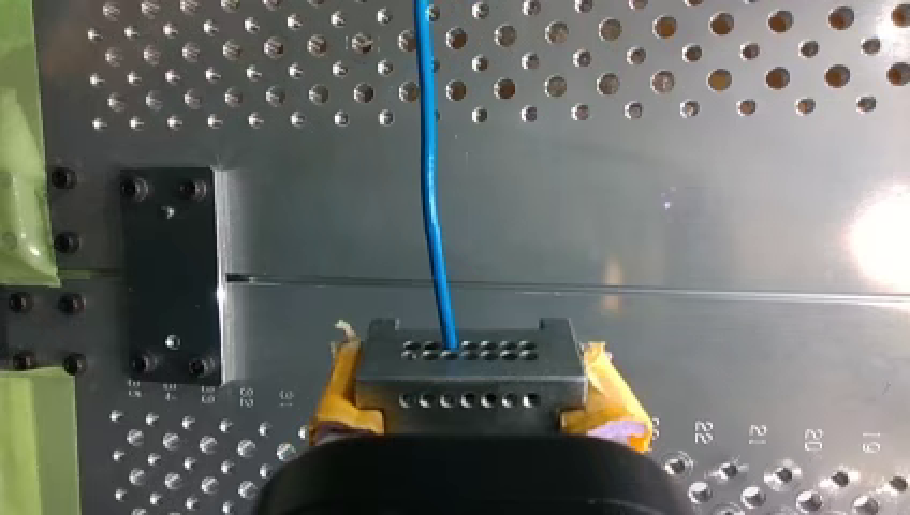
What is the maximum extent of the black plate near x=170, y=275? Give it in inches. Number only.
3.9

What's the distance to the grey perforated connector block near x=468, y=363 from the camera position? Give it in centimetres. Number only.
11.7

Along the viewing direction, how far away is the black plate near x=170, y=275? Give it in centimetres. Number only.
29.7

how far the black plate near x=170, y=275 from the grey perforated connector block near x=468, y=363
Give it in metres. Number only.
0.225

